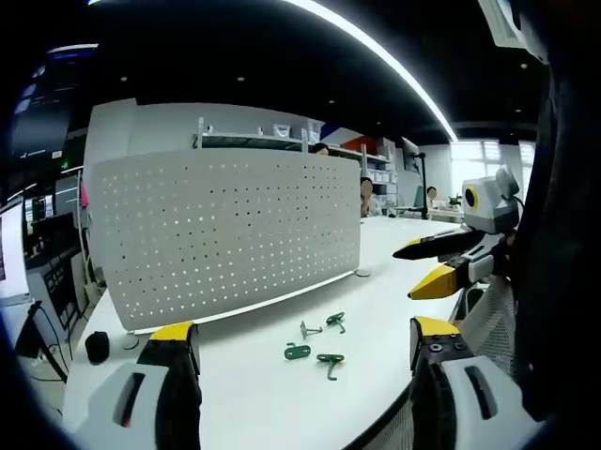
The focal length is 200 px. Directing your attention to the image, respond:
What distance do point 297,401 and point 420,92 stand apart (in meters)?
3.413

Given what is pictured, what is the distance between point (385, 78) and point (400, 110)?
1.225m

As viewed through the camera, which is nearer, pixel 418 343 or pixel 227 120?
pixel 418 343

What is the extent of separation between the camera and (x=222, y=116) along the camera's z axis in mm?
2545

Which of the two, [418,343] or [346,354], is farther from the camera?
[346,354]

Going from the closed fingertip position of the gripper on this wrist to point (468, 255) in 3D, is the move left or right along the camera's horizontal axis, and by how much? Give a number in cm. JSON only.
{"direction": "right", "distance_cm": 18.0}

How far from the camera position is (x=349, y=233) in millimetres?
613

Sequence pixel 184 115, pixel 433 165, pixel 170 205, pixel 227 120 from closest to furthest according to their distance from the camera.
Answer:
pixel 170 205
pixel 184 115
pixel 227 120
pixel 433 165

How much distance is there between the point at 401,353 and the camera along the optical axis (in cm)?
26.4

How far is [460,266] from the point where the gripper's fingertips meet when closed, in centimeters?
15.9

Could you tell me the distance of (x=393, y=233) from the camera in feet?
3.931

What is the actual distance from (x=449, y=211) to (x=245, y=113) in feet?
12.407

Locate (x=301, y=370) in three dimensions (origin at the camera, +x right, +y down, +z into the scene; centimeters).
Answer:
(0.0, 22.2, 25.9)

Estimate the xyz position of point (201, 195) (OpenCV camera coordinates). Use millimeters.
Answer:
(-199, -69, 354)

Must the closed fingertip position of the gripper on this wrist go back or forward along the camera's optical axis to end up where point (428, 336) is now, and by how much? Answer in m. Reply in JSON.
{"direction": "back", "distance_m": 0.049}

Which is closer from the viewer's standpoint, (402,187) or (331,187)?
(331,187)

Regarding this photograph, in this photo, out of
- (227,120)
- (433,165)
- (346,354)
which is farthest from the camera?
(433,165)

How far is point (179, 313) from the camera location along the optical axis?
0.346 meters

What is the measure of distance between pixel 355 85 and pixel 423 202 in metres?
2.141

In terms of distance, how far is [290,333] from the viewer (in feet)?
1.177

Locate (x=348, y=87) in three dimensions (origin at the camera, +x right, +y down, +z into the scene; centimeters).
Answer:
(75.4, -230.6, 254.0)

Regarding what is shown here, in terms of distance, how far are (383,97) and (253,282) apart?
379.6 cm

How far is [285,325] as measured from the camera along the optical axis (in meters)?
0.385

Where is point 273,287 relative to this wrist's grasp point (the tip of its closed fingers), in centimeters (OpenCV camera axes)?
(-6.8, 9.1, 35.3)

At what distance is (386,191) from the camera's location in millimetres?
4483

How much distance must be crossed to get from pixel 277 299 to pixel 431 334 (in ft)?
1.502

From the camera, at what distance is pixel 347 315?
0.409 metres
